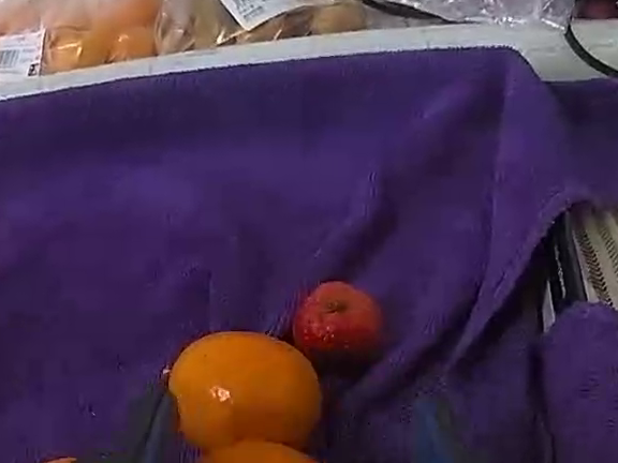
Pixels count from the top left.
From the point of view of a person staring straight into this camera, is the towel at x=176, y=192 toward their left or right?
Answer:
right
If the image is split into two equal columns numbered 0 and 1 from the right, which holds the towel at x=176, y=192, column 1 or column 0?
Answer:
column 1
